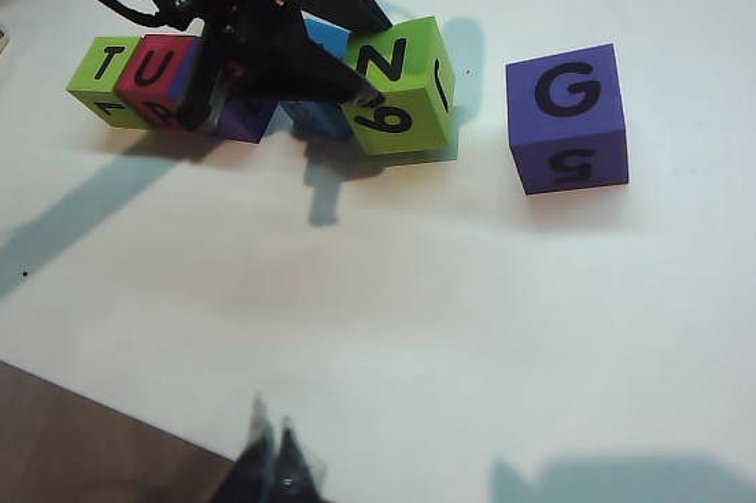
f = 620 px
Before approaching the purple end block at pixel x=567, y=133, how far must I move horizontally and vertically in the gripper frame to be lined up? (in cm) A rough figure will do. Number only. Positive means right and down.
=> (11, 4)
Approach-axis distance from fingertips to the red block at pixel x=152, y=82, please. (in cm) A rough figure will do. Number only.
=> 35
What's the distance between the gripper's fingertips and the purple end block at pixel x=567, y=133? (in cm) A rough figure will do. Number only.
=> 23
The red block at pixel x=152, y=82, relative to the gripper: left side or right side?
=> left
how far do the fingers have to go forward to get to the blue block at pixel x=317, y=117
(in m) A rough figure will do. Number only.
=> 0.29
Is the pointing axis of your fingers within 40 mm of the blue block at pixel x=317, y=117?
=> no
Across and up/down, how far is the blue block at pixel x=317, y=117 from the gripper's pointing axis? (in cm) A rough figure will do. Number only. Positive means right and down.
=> (-1, 8)
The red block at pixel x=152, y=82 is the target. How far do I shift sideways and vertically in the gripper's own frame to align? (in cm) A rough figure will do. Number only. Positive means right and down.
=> (-12, 8)
